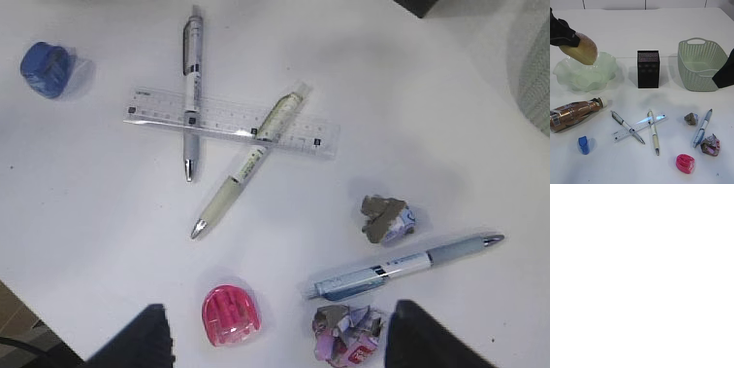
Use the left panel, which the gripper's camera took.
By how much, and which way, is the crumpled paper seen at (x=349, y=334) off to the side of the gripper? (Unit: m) right 0.052 m
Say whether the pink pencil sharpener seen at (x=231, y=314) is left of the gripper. yes
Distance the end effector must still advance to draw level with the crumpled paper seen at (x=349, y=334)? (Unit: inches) 6.3 in
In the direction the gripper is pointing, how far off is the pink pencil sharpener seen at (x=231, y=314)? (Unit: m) 0.178 m
